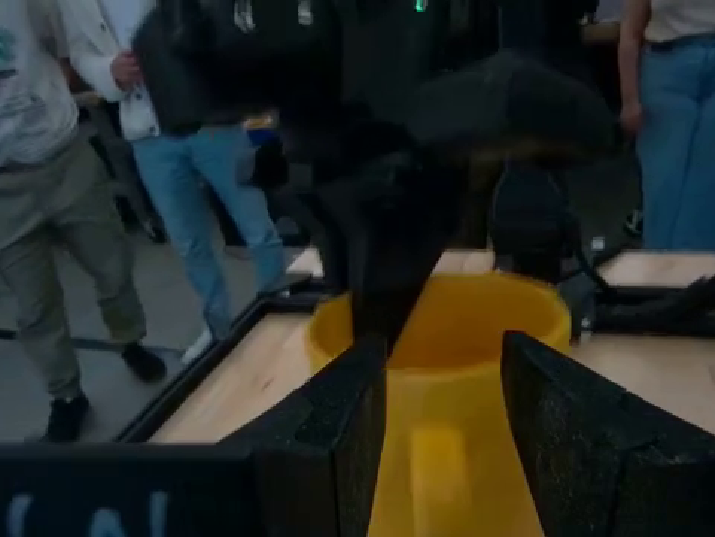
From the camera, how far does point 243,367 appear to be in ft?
1.972

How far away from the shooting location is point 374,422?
0.087 metres

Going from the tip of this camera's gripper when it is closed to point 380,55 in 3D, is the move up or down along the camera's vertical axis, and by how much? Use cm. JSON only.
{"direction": "up", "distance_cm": 8.9}

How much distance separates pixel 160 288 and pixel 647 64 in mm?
2709

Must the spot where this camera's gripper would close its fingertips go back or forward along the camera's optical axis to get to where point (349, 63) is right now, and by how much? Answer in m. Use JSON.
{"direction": "forward", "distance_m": 0.052}

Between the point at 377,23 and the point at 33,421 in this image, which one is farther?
the point at 33,421

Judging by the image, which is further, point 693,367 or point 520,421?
point 693,367

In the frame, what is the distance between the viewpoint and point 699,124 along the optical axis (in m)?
1.712

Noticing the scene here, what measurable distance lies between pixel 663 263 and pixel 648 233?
1619 mm

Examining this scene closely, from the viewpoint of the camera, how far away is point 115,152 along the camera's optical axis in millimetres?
3406

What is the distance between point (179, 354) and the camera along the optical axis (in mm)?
2270

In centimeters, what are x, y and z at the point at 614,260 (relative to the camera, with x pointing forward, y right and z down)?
(64.7, 36.4, -1.2)

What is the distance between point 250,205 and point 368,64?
72.78 inches

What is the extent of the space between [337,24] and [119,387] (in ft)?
7.622

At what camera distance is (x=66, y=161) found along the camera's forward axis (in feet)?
6.127

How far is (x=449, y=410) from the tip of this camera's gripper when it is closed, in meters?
0.023

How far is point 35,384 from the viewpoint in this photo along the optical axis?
2.383 m

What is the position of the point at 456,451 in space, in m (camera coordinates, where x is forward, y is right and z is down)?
(0.124, 0.026, 0.048)

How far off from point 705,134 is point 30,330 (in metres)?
2.667

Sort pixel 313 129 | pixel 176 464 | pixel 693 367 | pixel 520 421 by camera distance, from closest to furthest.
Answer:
pixel 176 464
pixel 520 421
pixel 313 129
pixel 693 367

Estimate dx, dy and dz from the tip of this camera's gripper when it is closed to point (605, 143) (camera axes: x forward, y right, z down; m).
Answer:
(0.021, 0.048, -0.055)

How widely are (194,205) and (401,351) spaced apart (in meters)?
1.931

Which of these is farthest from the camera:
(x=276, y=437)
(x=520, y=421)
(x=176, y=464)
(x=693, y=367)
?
(x=693, y=367)

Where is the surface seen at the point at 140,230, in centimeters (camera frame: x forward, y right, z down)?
(379.9, -160.9, -28.4)

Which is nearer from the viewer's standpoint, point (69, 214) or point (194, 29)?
point (194, 29)

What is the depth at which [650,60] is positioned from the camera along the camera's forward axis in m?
1.713

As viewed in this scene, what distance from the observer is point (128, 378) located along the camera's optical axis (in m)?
2.213
